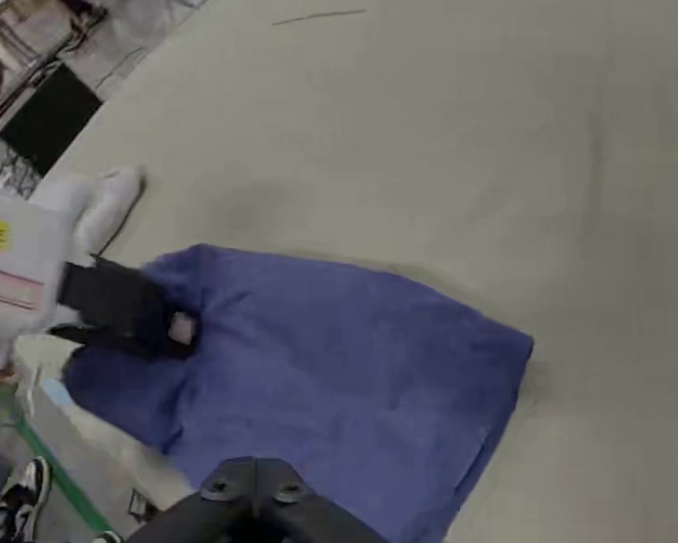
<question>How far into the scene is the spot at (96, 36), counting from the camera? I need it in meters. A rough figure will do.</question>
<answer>3.26m</answer>
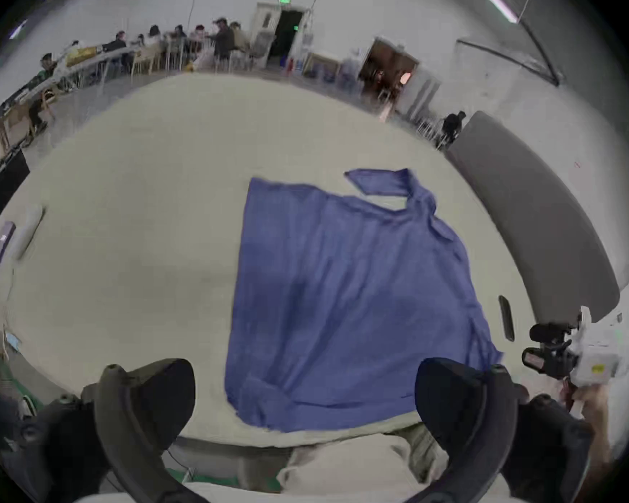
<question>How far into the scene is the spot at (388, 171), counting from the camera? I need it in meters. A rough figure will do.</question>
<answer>0.64m</answer>
